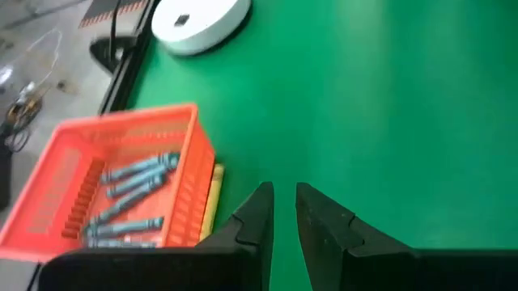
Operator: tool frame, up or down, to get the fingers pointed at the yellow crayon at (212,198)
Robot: down
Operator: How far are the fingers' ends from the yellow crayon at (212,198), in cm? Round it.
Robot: 11 cm
